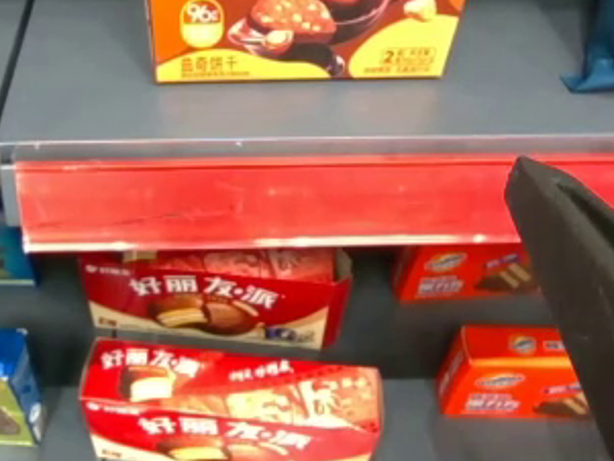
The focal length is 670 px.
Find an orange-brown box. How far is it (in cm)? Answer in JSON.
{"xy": [196, 408], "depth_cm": 51.6}
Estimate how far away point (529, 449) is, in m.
0.58
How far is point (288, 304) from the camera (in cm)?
61.7
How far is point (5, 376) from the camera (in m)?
0.53
